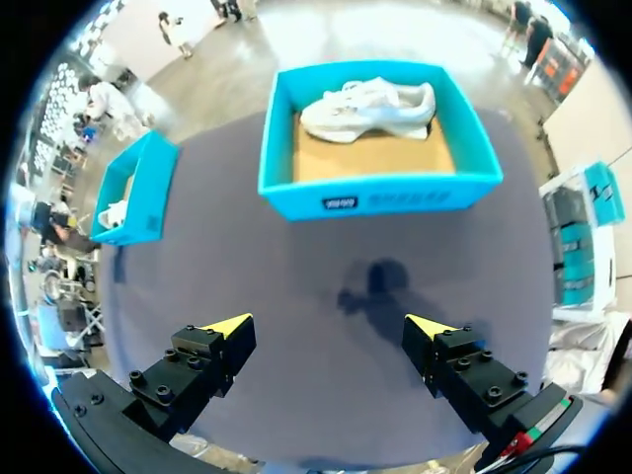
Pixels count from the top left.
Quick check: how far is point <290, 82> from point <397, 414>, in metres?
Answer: My estimate is 0.745 metres.
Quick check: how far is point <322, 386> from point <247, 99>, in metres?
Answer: My estimate is 2.174 metres.
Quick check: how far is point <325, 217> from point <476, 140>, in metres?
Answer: My estimate is 0.327 metres.
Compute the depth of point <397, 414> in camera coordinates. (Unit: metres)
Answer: About 0.308 metres.
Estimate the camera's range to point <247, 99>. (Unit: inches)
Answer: The depth is 59.9 inches.
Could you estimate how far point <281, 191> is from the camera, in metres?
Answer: Approximately 0.266 metres.
